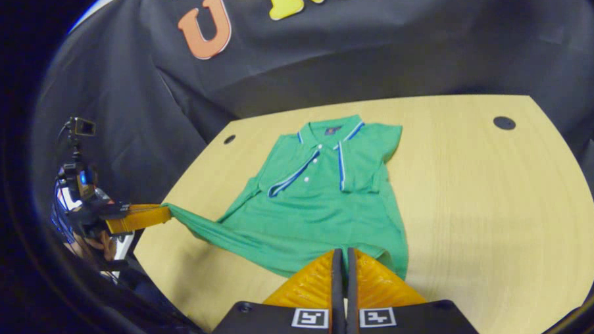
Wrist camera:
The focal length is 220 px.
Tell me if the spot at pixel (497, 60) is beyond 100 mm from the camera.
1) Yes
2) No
1

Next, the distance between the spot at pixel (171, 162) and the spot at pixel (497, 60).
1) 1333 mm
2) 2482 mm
1

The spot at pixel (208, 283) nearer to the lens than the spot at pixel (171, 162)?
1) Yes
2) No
1

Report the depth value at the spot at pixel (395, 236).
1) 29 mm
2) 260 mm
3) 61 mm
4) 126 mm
2

